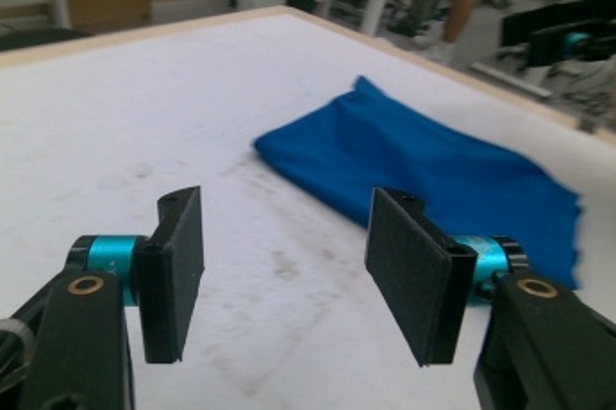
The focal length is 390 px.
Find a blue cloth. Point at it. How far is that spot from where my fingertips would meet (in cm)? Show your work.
Where the fingertips would meet: at (286, 220), depth ≈ 11.2 cm
Blue cloth: at (363, 145), depth ≈ 33.6 cm
Forward = object depth − fingertip depth = 33.6 − 11.2 = 22.4 cm
Right of the fingertips ≈ 8.7 cm
Down from the fingertips ≈ -6.2 cm
Straight-line distance = √(forward² + right² + down²) = √(22.4² + 8.7² + (-6.2)²) = 24.8 cm
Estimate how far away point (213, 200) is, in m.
0.264
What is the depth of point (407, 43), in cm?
259.0
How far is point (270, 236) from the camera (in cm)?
24.7
